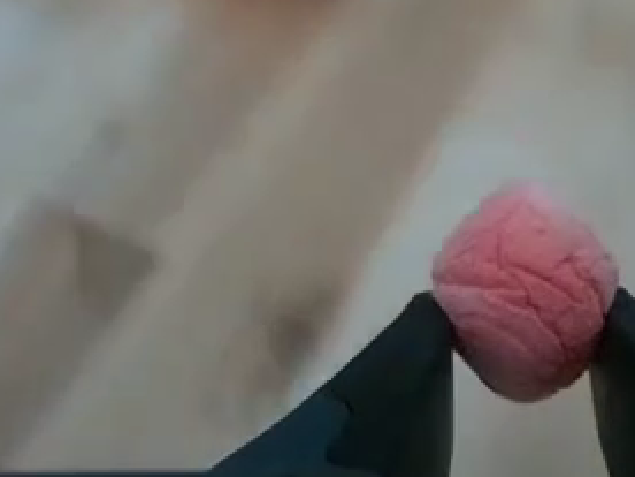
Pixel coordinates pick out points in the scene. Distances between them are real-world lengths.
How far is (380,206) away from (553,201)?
0.258ft

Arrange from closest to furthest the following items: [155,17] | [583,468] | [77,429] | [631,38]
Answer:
1. [583,468]
2. [77,429]
3. [631,38]
4. [155,17]

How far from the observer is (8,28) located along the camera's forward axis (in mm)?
228

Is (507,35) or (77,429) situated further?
(507,35)

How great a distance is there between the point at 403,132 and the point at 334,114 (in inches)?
0.75

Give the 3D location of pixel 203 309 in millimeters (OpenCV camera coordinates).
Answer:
(-24, 15, 169)

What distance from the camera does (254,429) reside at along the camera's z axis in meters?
0.15

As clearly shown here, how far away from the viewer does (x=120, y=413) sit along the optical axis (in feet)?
0.53

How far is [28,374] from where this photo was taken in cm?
17.0

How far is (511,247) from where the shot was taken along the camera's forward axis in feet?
0.30

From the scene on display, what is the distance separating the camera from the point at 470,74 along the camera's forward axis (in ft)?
0.62

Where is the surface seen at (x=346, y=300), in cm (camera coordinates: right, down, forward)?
(0.7, 1.3, 16.3)

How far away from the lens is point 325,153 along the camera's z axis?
184 millimetres

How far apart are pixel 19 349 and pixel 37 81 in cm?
7.9

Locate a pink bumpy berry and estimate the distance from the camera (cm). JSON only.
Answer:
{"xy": [525, 291], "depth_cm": 9.2}

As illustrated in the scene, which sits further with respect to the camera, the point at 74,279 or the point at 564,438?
the point at 74,279

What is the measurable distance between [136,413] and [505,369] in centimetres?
9.0

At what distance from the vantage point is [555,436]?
14.0cm
